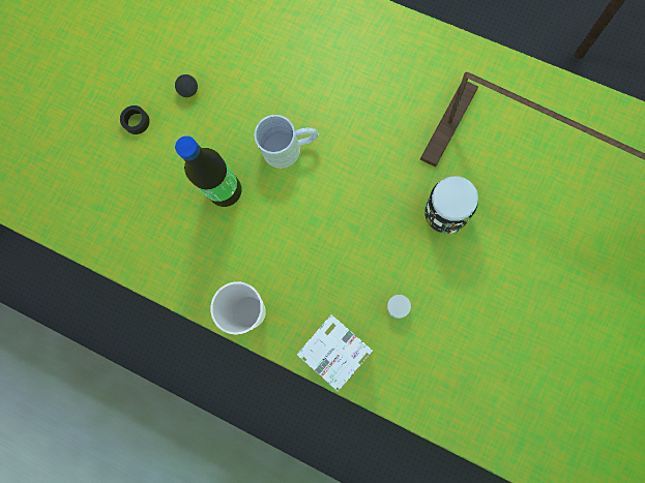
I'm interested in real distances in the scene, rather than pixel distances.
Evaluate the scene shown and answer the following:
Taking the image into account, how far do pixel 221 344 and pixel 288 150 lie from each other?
2.818 ft

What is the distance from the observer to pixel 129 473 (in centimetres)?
97.0

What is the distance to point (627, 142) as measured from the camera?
40.10 inches

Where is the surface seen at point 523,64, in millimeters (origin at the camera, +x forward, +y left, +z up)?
(1056, -349, 308)

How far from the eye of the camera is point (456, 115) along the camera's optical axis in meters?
1.04

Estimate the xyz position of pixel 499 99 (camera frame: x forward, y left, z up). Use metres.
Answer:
(1.048, -0.306, 0.245)

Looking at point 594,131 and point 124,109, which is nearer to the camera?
point 594,131

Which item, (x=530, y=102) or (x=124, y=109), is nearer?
(x=530, y=102)

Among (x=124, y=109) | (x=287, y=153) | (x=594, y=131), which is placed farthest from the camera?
(x=124, y=109)

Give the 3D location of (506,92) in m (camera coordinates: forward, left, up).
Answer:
(0.846, -0.257, 0.208)

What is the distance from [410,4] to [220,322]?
1.30 meters

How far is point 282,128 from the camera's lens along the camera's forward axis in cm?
104.2

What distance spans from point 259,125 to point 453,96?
1.112ft

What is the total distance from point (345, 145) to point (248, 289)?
307 mm

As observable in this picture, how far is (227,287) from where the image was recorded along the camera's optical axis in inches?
36.48

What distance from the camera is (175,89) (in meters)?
1.07

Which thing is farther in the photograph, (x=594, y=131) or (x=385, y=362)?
(x=385, y=362)

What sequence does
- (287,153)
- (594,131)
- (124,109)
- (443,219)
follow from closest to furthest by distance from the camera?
(594,131), (443,219), (287,153), (124,109)

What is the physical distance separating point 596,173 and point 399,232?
344mm

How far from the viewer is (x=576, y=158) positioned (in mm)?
1020

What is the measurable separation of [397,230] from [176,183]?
393 millimetres

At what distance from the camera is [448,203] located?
91.5cm

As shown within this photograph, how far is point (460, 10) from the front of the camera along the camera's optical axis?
1814 mm
